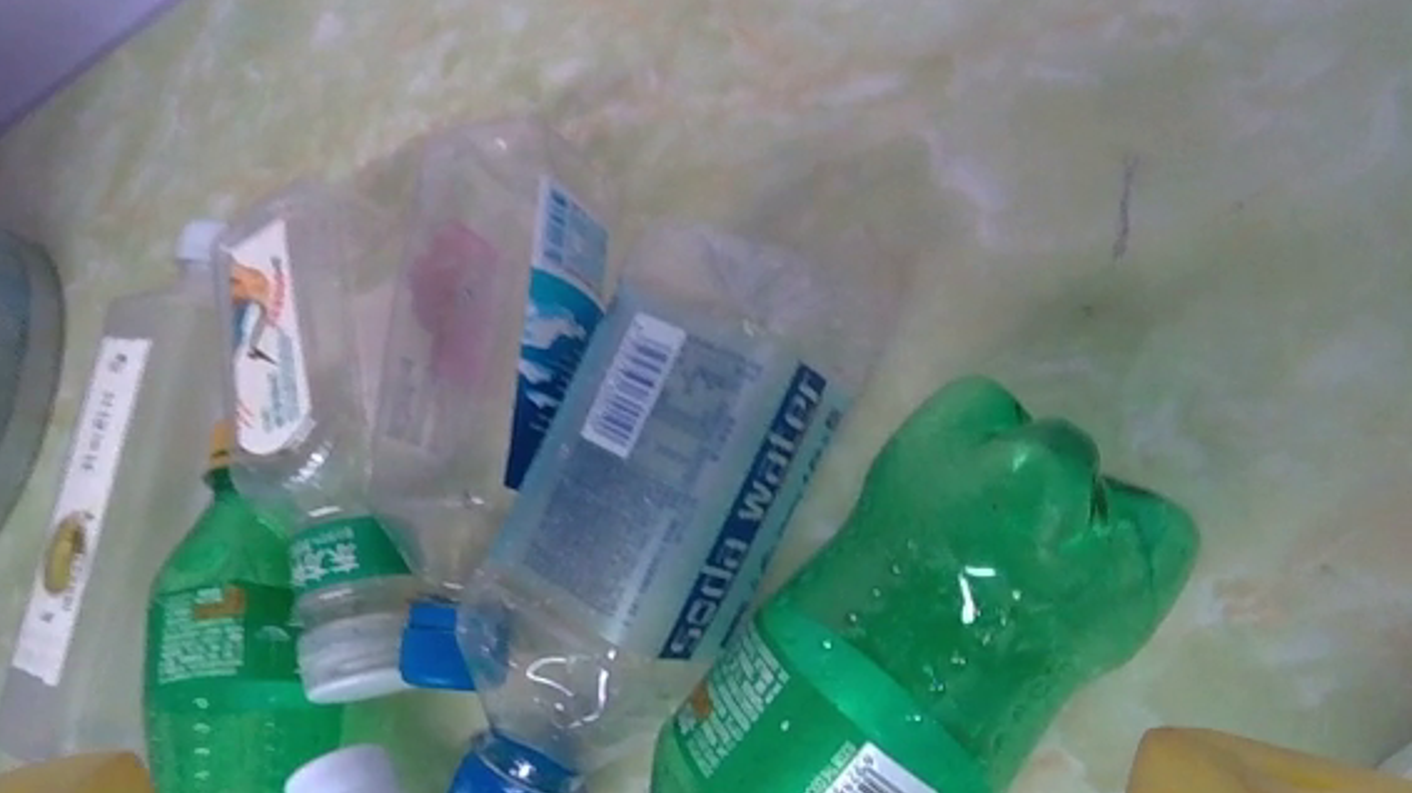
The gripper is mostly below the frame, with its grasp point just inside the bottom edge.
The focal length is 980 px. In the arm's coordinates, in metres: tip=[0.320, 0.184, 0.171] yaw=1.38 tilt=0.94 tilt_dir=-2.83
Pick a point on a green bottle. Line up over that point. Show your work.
Green bottle: at (914, 662)
Where the gripper would land: (963, 773)
Offset right in the picture: about -0.004 m
Offset up in the picture: about 0.020 m
Picture right, in the arm's axes = (cos(yaw), sin(yaw)) = (cos(1.38), sin(1.38)) = (0.190, 0.982)
Picture up, in the arm's axes = (-sin(yaw), cos(yaw)) = (-0.982, 0.190)
Move = offset right * picture right + offset up * picture up = -0.004 * (0.190, 0.982) + 0.020 * (-0.982, 0.190) = (-0.020, 0.000) m
New position = tip + move = (0.320, 0.184) + (-0.020, 0.000) = (0.300, 0.184) m
Distance to move = sqrt((-0.020)^2 + 0.000^2) = 0.02000 m
Lined up already (within 0.02 m)? 0.02000 >= 0.02, so no
